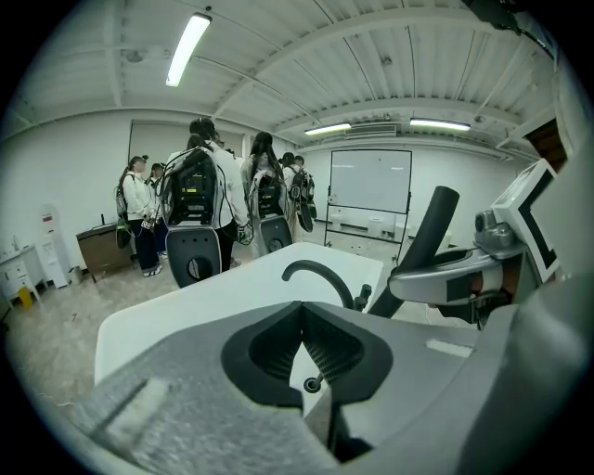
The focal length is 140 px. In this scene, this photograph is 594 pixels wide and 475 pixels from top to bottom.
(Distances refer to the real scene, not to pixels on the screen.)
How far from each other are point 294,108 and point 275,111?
0.46 metres

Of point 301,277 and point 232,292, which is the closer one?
point 232,292

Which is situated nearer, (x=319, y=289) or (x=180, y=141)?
(x=319, y=289)

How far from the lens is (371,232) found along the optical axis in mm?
3192

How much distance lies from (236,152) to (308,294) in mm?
3550

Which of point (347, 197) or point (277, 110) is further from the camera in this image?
point (277, 110)

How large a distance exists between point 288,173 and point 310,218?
0.69 metres

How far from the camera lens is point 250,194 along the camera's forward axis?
1115 millimetres

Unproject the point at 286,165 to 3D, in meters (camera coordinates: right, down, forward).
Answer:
(-0.169, -0.915, 1.742)

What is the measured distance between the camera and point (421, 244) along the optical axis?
113 millimetres

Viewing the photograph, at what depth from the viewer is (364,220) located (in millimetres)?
3567

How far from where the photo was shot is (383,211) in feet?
5.88

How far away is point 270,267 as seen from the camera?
0.83 meters

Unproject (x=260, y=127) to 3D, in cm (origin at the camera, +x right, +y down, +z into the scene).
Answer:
(-94.8, -262.4, 288.3)

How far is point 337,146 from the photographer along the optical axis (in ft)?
11.21

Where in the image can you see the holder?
(313,384)

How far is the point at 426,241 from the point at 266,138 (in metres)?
1.38

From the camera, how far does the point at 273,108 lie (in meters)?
2.30
